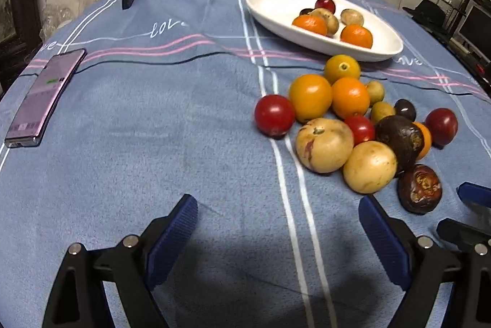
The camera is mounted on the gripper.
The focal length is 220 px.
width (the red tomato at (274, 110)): 1 inch.
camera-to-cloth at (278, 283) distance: 4 inches.
